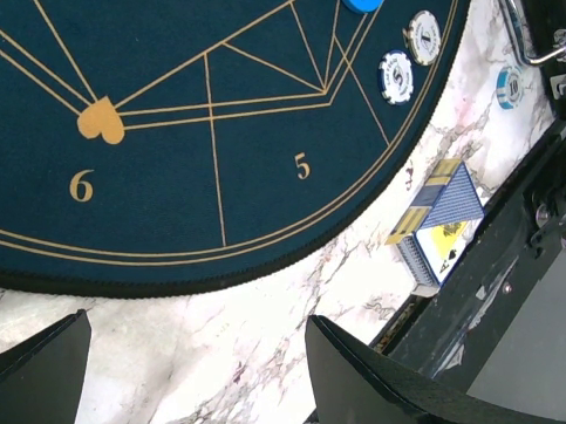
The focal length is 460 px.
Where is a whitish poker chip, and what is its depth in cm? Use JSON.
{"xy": [396, 74], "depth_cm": 34.4}
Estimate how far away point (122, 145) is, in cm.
23.5
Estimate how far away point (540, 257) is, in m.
0.53
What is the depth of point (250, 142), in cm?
28.0
